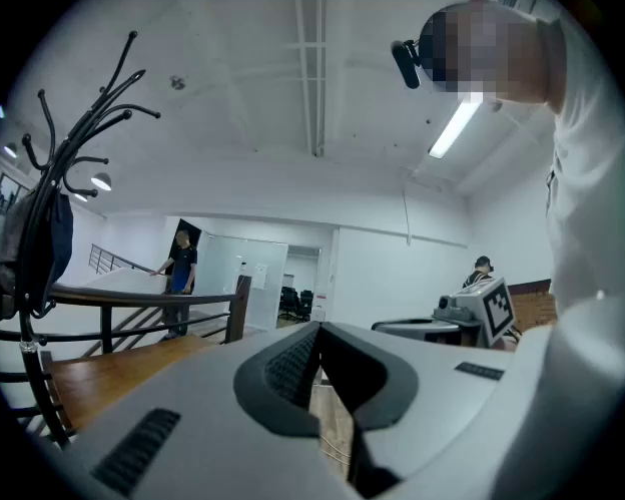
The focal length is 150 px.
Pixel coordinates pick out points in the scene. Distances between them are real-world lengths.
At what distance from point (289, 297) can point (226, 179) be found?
407.5cm

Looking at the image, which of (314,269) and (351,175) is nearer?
(351,175)

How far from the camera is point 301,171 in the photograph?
7.739 ft

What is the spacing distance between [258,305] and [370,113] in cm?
460.3

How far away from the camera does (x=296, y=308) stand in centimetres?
500.4

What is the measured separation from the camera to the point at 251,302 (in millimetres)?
3824

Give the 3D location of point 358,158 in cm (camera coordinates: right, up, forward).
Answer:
(78.6, 158.1, 232.7)

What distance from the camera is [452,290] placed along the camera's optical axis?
180.9cm

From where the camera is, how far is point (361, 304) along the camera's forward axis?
1.878 m

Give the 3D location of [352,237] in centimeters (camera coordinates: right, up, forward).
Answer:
(56.1, 17.1, 210.2)

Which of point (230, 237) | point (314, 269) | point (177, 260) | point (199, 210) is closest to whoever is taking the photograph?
point (177, 260)

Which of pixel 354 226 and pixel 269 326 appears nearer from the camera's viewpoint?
pixel 354 226

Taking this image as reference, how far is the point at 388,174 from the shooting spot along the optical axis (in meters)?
2.291

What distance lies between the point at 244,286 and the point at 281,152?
2413 mm

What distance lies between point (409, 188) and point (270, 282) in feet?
12.462

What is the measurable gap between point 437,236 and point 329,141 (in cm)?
231.4

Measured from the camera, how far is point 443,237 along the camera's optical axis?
198.7 centimetres

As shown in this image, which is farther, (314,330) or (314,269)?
(314,269)

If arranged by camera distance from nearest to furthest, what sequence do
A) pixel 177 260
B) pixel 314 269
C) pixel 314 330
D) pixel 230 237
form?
pixel 314 330 → pixel 177 260 → pixel 230 237 → pixel 314 269

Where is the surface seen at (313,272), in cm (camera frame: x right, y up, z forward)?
(1.7, -75.6, 513.3)

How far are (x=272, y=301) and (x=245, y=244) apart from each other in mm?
1810

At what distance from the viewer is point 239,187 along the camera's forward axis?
2347mm

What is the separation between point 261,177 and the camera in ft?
7.779
